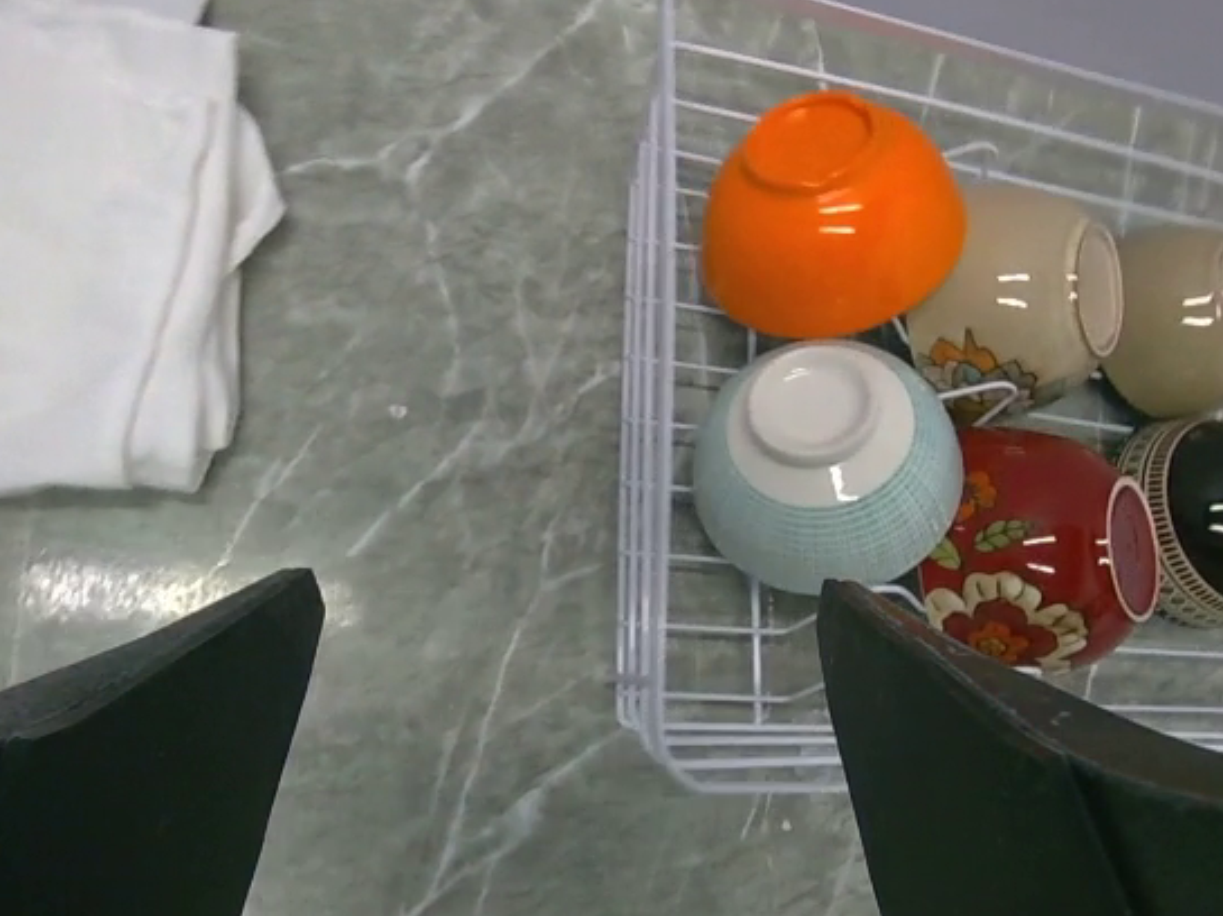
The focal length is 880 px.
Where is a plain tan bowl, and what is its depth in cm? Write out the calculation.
Pixel: (1199, 319)
Opposite edges: (1188, 416), (1213, 224)
Size in the image = sqrt((1213 - 1188)**2 + (416 - 224)**2) = 194 px
Actual size ~ 10.0 cm
Distance = focal length * actual size / size in the image = 880 * 10.0 / 194 = 45.4 cm
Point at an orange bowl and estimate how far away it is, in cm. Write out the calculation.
Pixel: (826, 212)
Opposite edges: (705, 214), (966, 214)
Size in the image = 966 - 705 = 261 px
Actual size ~ 10.8 cm
Distance = focal length * actual size / size in the image = 880 * 10.8 / 261 = 36.4 cm
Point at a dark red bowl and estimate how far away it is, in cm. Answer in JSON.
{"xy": [1040, 546], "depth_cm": 33.6}
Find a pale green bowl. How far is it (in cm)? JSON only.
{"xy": [826, 463], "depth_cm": 32.2}
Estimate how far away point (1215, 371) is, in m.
0.45
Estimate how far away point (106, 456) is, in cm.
31.7
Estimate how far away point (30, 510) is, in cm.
34.0
